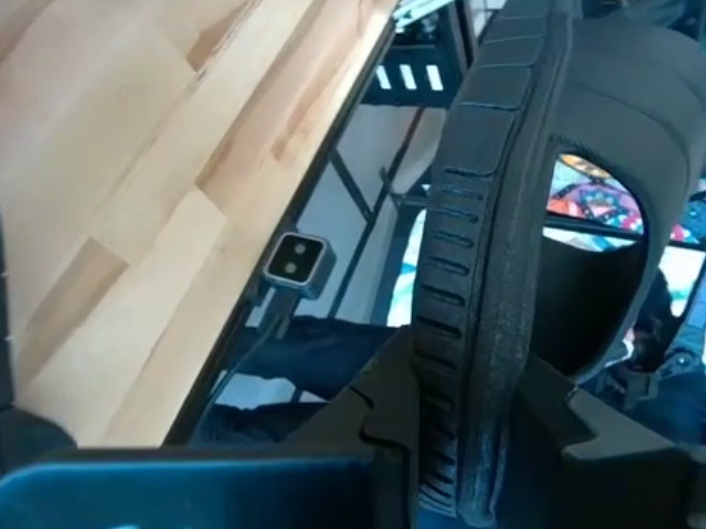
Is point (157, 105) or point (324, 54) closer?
point (157, 105)

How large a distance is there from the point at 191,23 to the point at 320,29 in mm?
148

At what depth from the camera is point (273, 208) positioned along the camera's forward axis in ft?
1.407

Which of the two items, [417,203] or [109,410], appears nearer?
[109,410]

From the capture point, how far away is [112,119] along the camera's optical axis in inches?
11.66

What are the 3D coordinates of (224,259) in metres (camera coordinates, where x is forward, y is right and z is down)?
(0.392, -0.097, -0.004)

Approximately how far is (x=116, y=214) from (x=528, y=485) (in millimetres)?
298

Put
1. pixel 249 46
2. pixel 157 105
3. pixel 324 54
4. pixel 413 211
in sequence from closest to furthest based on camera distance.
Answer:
pixel 157 105 → pixel 249 46 → pixel 324 54 → pixel 413 211

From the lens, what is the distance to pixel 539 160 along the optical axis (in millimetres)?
82

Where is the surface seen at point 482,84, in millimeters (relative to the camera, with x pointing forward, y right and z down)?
(91, 24, -34)

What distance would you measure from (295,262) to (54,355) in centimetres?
17.7

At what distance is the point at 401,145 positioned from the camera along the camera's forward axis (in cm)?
248.8

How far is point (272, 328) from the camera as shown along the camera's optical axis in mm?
404

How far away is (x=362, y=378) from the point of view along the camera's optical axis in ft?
0.255

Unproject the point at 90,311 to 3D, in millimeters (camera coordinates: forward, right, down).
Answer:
(306, -152, 28)

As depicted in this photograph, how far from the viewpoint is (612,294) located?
135 mm

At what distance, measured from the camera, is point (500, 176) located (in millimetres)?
82

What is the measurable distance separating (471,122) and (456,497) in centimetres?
6.8

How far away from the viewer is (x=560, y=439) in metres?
0.058

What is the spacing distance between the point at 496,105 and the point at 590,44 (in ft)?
0.091

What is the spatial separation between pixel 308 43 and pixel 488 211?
0.400 m

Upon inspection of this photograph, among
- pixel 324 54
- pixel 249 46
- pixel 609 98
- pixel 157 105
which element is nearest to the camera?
pixel 609 98
